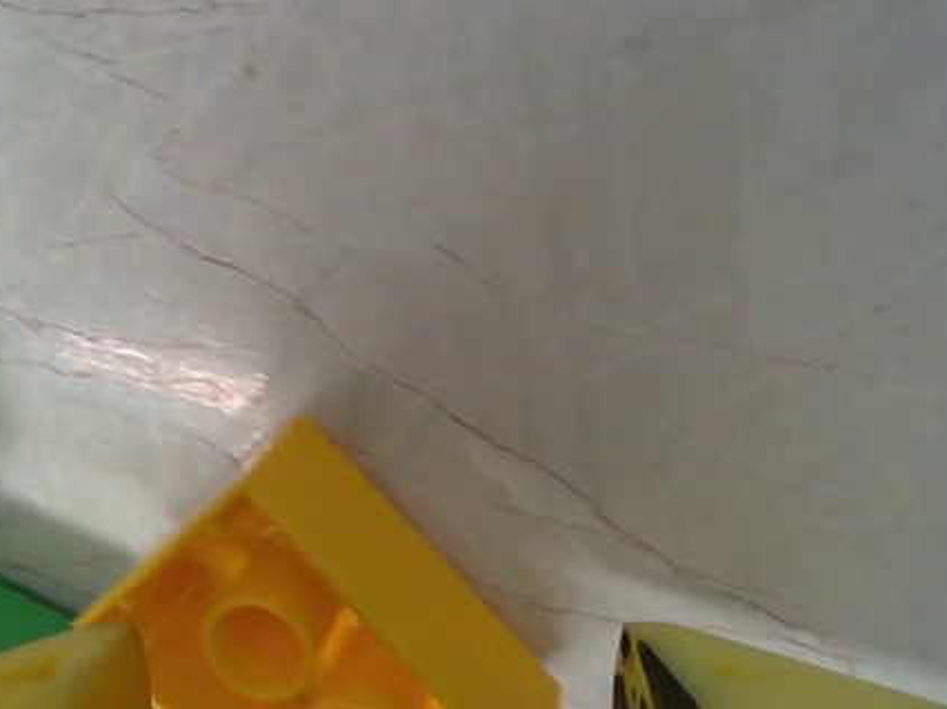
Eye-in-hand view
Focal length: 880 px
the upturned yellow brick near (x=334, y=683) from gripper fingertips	15 millimetres.
